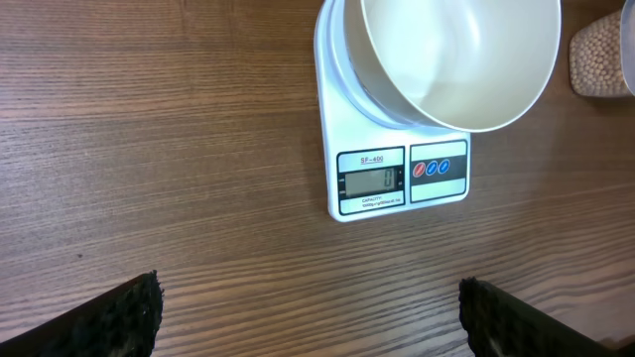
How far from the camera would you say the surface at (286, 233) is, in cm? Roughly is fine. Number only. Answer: 28
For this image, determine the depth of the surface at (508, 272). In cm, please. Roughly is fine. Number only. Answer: 37
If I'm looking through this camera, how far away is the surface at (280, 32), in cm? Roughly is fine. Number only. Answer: 27
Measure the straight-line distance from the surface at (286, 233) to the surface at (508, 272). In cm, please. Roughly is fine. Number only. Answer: 27
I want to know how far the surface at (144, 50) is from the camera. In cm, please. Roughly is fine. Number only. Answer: 24
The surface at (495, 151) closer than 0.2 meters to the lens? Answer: No
